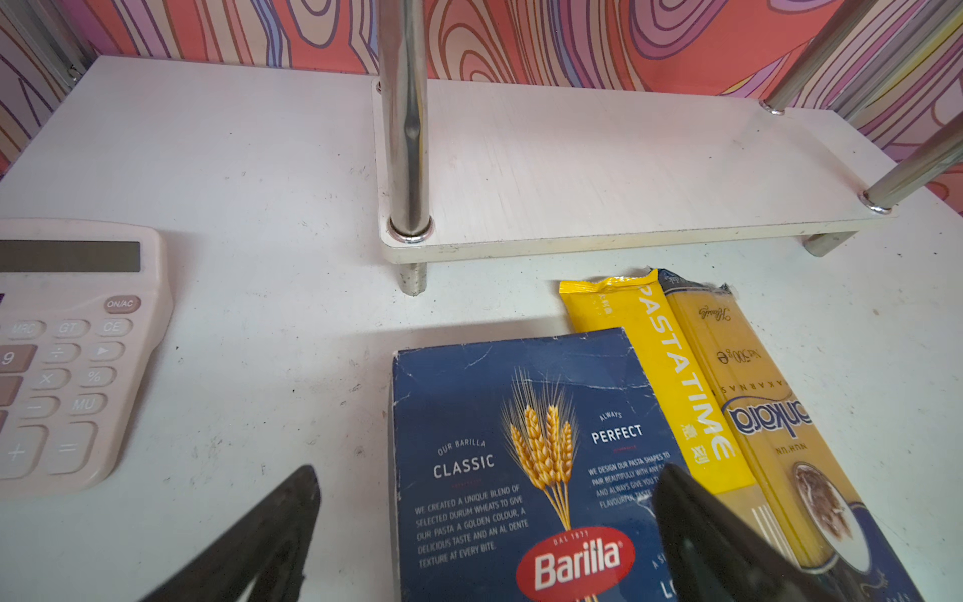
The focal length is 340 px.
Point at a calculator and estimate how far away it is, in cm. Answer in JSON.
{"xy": [85, 291], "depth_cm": 20.7}
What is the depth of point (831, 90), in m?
0.628
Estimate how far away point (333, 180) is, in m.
0.328
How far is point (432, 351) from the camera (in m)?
0.178
